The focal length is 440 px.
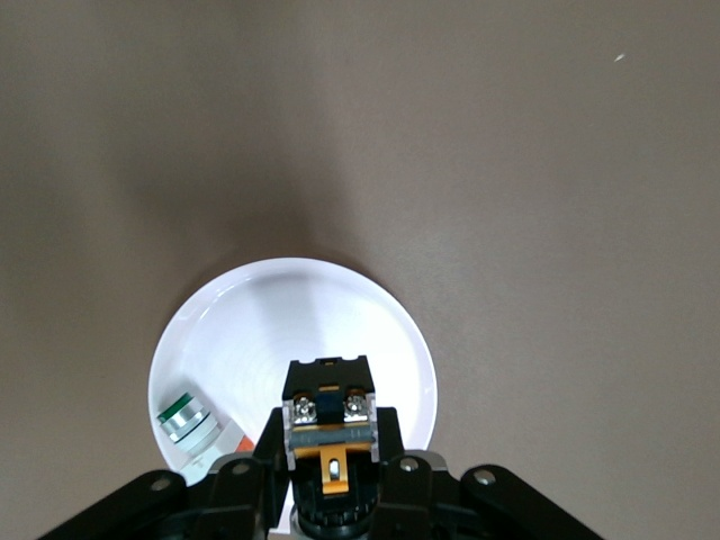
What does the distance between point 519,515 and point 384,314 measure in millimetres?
191

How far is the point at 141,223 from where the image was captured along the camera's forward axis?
280 mm

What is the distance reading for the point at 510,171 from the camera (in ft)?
0.930

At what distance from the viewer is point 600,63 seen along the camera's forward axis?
278mm

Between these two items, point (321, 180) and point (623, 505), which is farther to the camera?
point (623, 505)

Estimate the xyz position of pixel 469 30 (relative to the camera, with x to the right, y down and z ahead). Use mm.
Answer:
(68, -153, 273)

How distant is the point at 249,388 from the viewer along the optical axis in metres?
0.289

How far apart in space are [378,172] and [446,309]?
0.101m

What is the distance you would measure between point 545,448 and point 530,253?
0.139 m

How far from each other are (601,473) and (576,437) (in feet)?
0.111

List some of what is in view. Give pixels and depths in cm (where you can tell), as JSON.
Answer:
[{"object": "orange switch", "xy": [327, 425], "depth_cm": 13.0}, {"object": "plate", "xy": [336, 326], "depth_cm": 28.6}, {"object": "green ring", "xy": [186, 422]}]

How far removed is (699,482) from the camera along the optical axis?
0.311 m

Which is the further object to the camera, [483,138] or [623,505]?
[623,505]

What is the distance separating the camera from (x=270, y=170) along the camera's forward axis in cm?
27.9

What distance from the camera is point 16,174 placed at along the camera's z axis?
0.901 feet

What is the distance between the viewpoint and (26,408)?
11.44 inches

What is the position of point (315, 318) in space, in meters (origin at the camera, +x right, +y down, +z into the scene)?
(-0.031, 0.031, 0.285)
